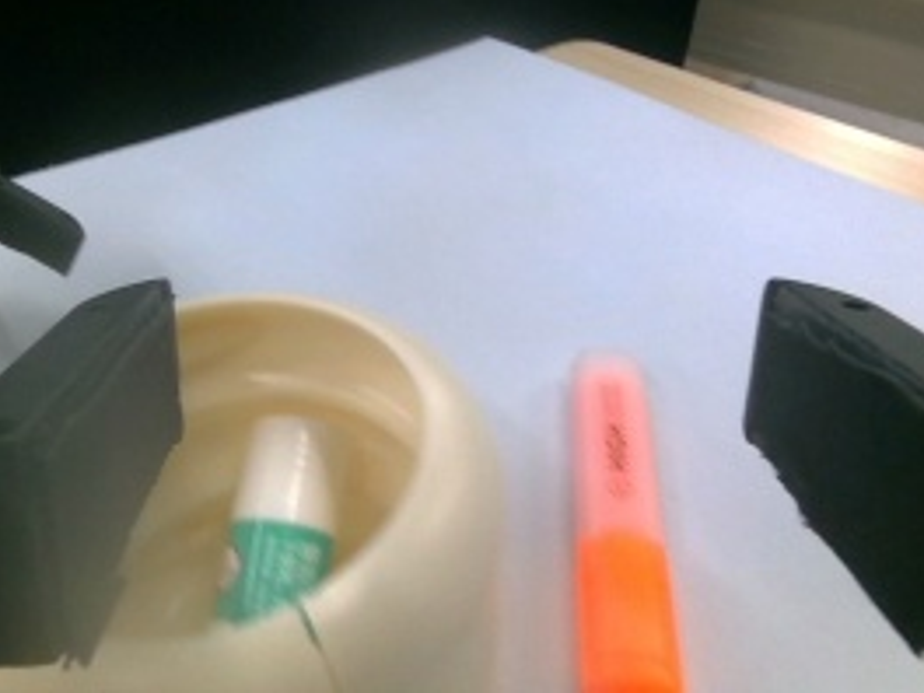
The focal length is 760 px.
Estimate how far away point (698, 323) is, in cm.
30.1
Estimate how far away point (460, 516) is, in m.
0.124
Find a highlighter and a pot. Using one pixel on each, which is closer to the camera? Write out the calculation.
Highlighter: at (621, 537), depth ~ 20.9 cm
Pot: at (393, 432), depth ~ 17.1 cm
Depths: 17.1 < 20.9
Answer: pot
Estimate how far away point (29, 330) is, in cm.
32.7
